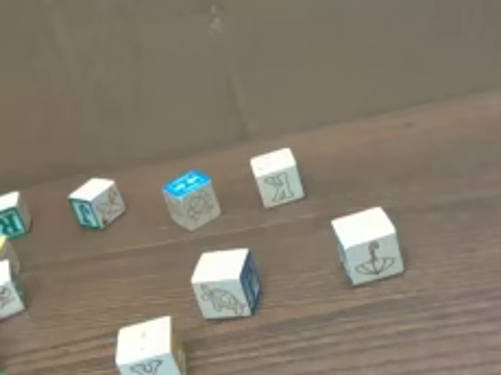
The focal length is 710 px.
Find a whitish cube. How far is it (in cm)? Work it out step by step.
Position in the image: (364, 232)
Edge pixels: (359, 211), (376, 279)
Size in the image = √((376 − 359)² + (279 − 211)²) = 70 px
Real size ≈ 3.9 cm
Depth = focal length × real size / size in the image = 710 × 3.9 / 70 = 39.6 cm
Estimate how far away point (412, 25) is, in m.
0.55
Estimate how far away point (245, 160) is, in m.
0.60
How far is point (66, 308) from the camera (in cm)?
49.0
